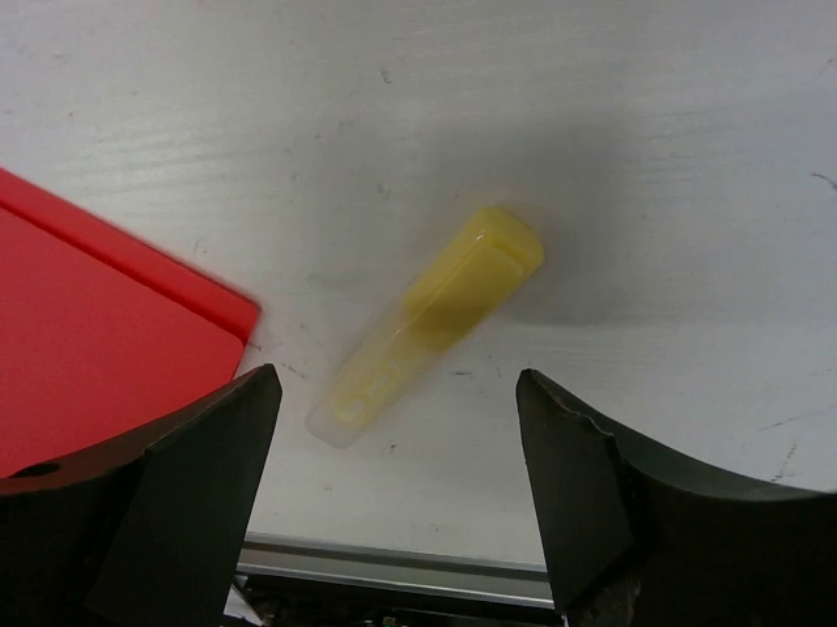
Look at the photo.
### Which side of the red folder at (118, 333) do I nudge, left or right, so it ends up farther from the middle of the image?
right

### After a horizontal mirror of the image, is the yellow highlighter at (495, 254) found to the right or left of the red folder at (118, 333)?
left

